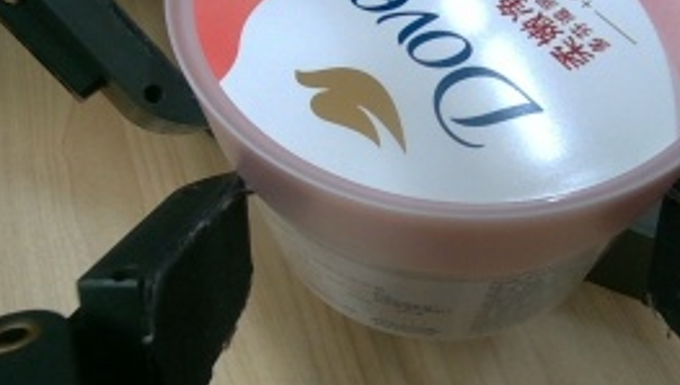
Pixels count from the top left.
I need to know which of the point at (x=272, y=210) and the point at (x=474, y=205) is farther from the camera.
point at (x=272, y=210)
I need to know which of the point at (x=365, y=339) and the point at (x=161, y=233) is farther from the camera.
point at (x=365, y=339)
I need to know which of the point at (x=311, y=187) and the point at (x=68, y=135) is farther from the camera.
point at (x=68, y=135)
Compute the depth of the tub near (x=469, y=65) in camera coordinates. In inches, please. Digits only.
2.8
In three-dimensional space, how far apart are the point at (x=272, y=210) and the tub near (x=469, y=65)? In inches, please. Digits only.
1.4
